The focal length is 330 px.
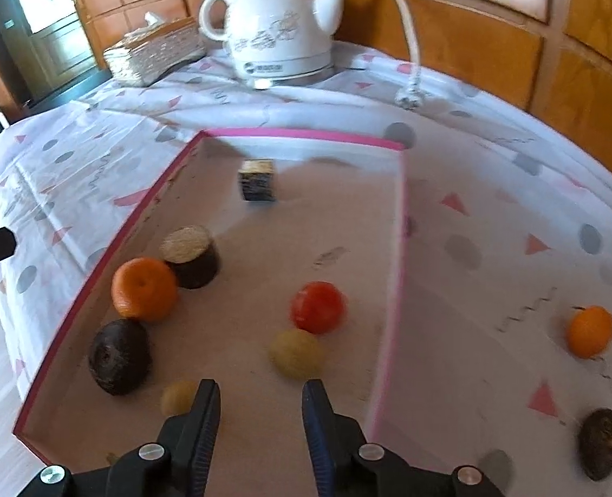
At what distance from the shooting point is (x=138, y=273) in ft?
0.574

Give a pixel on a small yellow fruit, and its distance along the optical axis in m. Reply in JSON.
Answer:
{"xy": [177, 396], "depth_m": 0.143}

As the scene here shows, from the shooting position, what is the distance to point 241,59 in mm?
413

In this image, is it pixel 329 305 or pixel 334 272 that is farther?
pixel 334 272

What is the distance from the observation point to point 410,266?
21.9 cm

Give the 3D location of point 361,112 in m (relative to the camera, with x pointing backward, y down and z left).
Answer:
(-0.318, -0.139, -0.059)

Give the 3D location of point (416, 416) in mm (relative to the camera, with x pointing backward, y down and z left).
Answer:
(-156, 87, -62)

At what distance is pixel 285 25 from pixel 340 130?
0.595 ft

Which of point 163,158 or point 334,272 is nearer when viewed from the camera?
point 334,272

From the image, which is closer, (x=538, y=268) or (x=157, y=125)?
(x=538, y=268)

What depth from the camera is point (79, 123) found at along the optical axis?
0.459 m

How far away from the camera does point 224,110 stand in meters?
0.370

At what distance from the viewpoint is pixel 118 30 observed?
2.875 ft

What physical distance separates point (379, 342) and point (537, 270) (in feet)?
0.519

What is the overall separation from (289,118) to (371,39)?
247 millimetres

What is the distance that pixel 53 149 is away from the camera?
408 millimetres

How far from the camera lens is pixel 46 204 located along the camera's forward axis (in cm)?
29.8

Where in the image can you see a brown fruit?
(601, 443)

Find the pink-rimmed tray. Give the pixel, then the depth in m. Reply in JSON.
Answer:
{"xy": [395, 268], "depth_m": 0.186}

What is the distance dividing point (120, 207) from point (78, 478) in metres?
0.270

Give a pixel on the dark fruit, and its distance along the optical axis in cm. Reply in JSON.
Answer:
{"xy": [119, 358], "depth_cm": 15.1}
